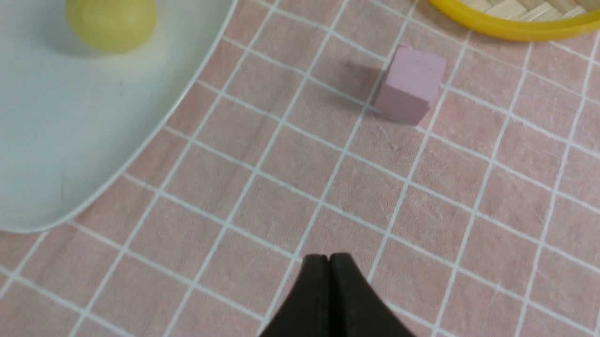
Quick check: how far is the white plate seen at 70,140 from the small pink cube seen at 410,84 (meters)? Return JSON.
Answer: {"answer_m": 0.223}
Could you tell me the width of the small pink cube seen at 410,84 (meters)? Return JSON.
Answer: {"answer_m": 0.038}
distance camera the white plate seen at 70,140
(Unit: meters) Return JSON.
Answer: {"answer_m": 0.277}
